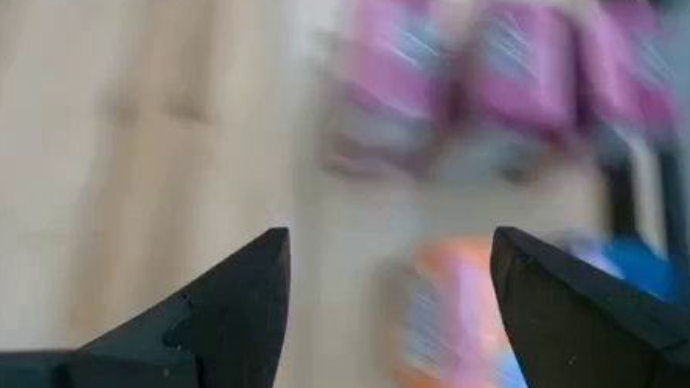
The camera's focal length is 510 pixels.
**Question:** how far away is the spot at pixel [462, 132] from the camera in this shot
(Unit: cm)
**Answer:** approximately 25.8 cm

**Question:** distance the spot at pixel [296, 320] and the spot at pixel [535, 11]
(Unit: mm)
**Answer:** approximately 245 mm

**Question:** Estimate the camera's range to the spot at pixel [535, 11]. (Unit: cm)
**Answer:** approximately 24.8 cm

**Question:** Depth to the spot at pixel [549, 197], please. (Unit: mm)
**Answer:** approximately 387 mm

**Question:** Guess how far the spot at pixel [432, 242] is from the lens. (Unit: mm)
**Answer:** approximately 368 mm

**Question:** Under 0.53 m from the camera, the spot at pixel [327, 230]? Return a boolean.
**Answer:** true

